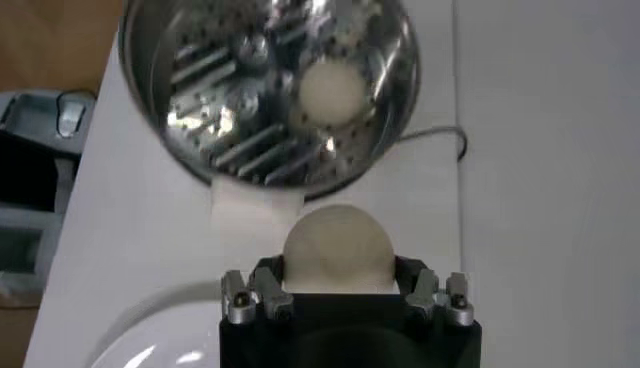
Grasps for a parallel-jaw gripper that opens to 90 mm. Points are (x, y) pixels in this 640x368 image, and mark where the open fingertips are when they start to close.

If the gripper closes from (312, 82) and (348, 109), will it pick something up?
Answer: No

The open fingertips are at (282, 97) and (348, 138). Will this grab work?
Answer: No

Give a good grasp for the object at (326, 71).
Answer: [[298, 75], [362, 116]]

